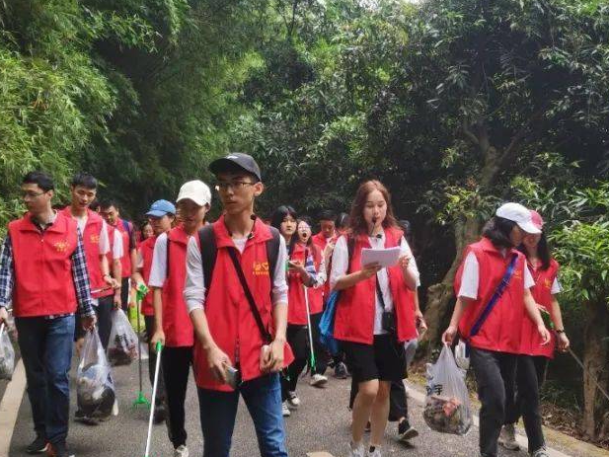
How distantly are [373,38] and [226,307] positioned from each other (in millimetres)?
9175

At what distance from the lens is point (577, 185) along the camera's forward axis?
9.11 meters

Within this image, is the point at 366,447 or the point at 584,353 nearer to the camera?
the point at 366,447

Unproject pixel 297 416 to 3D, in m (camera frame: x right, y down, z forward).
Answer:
(-0.05, 1.56, 6.81)

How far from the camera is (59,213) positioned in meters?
5.81

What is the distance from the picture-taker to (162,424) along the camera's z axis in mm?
6454

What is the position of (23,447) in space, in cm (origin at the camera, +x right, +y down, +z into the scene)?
(-196, 153, 579)

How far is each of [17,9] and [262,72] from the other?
10.3 metres

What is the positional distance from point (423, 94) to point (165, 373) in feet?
23.3

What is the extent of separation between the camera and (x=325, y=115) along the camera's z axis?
15552 mm

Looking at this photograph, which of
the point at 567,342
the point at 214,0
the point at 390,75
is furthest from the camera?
the point at 214,0

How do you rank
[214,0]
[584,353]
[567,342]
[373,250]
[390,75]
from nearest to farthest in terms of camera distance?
[373,250], [567,342], [584,353], [390,75], [214,0]

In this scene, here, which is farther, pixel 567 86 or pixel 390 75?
pixel 390 75

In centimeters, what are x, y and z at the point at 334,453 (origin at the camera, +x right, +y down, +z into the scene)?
(21, 155, 562)

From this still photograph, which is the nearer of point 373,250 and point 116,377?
point 373,250

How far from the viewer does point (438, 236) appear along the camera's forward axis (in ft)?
42.7

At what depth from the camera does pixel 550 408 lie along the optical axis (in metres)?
7.74

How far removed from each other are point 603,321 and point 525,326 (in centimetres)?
204

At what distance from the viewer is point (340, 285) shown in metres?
5.06

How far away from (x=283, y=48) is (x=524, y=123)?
9.80 metres

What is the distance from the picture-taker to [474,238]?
1011cm

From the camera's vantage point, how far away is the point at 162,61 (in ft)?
51.7

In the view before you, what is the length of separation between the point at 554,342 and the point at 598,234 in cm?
112
